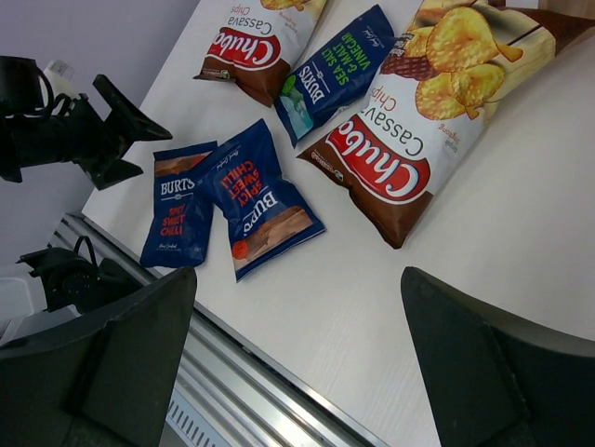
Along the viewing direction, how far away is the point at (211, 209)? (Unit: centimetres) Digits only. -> 55.1
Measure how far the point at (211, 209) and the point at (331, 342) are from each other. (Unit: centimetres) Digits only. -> 27.1
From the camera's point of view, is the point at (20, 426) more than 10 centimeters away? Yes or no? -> No
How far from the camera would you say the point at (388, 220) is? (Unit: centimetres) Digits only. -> 38.8
